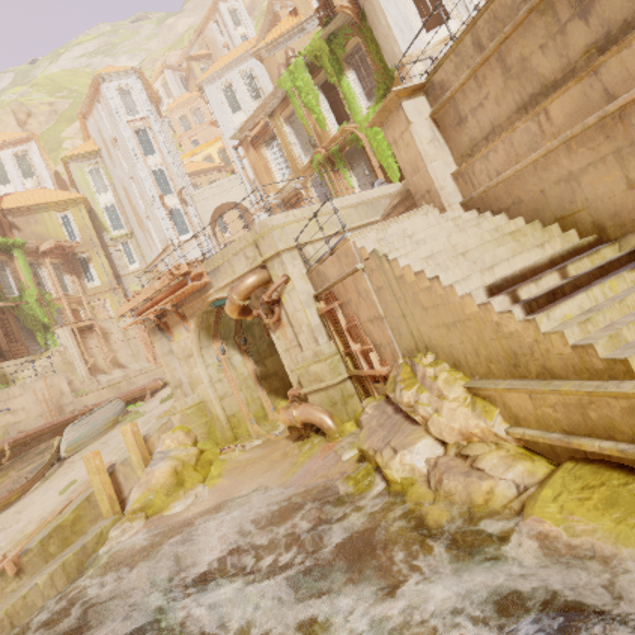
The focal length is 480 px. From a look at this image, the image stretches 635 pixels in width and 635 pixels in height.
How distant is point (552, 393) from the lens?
612 cm

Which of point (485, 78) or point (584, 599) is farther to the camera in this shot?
point (485, 78)

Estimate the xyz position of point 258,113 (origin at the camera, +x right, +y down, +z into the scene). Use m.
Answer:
(-3.40, -11.78, 27.40)

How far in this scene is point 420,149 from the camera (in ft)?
34.6

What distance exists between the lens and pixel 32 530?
13.5m

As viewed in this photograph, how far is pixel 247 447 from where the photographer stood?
17.1 metres

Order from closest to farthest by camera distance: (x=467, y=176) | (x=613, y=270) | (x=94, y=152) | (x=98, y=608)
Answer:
(x=613, y=270) → (x=467, y=176) → (x=98, y=608) → (x=94, y=152)

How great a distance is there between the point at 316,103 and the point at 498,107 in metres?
17.3

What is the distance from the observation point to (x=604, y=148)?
283 inches

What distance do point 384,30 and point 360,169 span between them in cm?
636

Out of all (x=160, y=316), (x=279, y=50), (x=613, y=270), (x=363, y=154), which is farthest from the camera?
(x=279, y=50)

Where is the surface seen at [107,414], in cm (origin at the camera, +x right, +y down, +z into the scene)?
(-965, 442, 2241)

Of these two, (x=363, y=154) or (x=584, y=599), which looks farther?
(x=363, y=154)

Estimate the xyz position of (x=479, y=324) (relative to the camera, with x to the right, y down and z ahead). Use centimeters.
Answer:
(247, 9, 731)

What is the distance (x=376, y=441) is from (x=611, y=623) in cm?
501

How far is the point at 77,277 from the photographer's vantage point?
39992 millimetres

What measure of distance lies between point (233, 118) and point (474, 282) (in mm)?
40926

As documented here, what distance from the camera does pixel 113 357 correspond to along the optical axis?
3229cm

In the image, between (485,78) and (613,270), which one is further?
(485,78)

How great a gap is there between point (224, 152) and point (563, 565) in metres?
64.2

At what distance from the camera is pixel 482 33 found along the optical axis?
8600 millimetres

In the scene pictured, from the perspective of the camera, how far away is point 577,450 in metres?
6.17

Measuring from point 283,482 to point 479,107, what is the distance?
990 cm
